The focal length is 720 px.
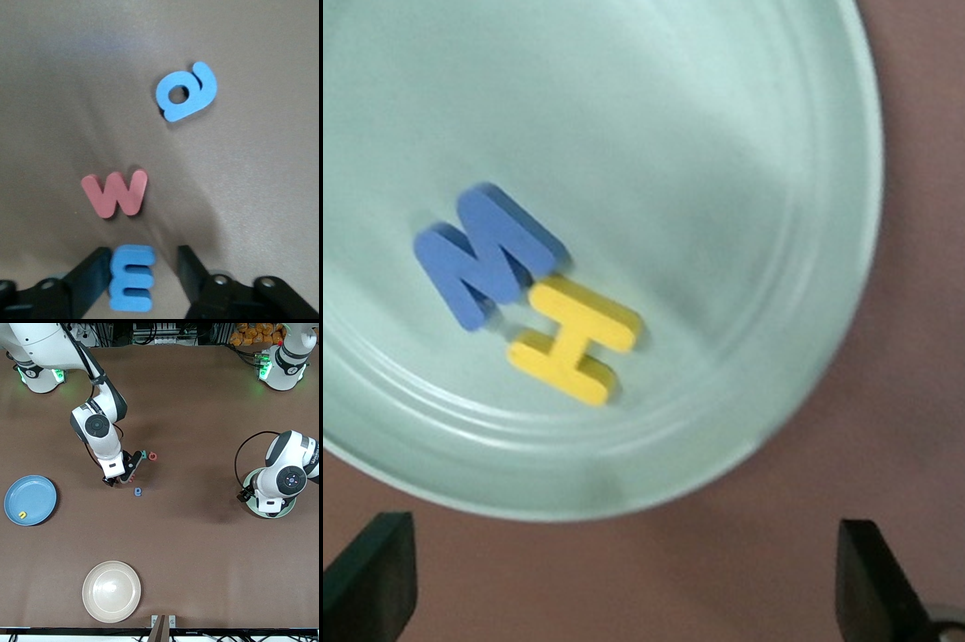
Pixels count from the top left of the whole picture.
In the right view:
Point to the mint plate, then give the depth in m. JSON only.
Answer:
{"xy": [825, 56], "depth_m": 0.153}

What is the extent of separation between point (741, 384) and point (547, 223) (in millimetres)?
69

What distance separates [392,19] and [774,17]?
10.1 centimetres

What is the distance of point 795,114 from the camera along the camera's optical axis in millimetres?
167

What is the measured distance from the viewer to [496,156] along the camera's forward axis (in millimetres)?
195

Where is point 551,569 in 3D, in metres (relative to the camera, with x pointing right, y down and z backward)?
(-0.032, 0.086, -0.256)

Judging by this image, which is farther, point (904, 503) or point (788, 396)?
point (904, 503)

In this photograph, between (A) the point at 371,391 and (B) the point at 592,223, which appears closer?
(B) the point at 592,223

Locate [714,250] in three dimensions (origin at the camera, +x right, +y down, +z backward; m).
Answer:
(0.019, -0.019, -0.188)

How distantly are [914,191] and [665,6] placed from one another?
76mm

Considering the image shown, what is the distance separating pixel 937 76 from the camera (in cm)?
16.2

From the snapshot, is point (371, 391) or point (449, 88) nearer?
point (449, 88)

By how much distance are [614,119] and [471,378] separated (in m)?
0.092

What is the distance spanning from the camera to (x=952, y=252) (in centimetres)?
17.7

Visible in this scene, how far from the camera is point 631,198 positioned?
18.9cm

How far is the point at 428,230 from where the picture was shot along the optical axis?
200 millimetres

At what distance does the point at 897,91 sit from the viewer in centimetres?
16.6

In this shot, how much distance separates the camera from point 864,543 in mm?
137
